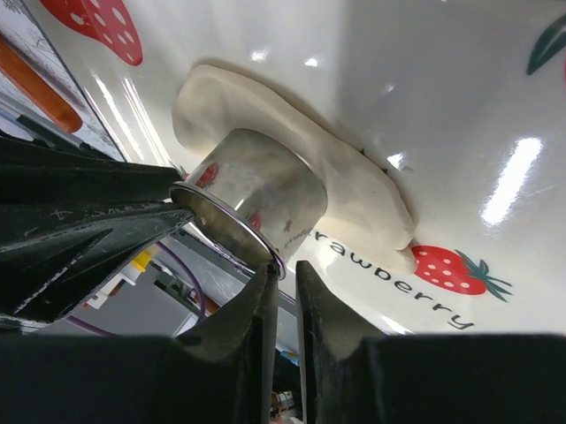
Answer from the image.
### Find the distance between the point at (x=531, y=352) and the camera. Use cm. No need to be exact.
Approx. 3 centimetres.

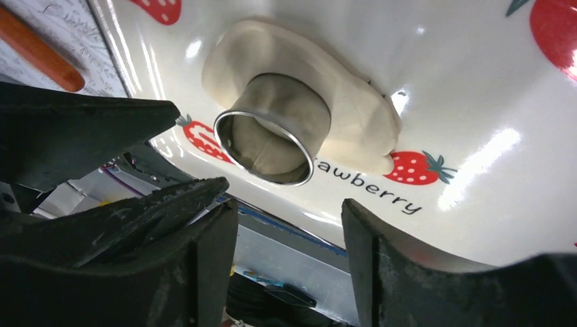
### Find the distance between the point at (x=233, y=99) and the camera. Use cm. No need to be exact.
Approx. 19 centimetres.

